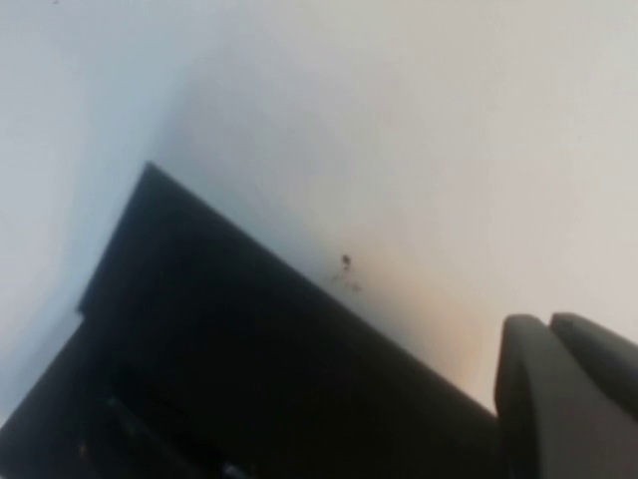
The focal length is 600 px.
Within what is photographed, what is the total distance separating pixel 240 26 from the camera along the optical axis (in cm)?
29.7

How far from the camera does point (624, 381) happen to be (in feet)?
0.309

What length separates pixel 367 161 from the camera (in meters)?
0.280

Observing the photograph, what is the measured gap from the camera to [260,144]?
0.943 ft

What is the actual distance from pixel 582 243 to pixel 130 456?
21.2 cm

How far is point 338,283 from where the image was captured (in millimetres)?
272

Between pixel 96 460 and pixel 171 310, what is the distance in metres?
0.070

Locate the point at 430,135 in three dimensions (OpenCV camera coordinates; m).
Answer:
(0.052, -0.054, 0.278)

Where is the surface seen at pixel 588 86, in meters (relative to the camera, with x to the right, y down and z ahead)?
(0.121, -0.074, 0.273)

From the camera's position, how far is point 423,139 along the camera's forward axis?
27.8 cm

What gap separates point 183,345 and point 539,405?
7.54 inches

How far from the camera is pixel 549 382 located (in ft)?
0.295

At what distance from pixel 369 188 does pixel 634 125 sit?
119 mm

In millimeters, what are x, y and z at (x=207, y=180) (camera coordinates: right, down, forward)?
(-52, -34, 288)

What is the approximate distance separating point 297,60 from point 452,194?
3.85 inches

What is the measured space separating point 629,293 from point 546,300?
0.034 m

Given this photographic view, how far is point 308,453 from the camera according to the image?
246mm

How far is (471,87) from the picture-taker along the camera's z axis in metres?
0.279
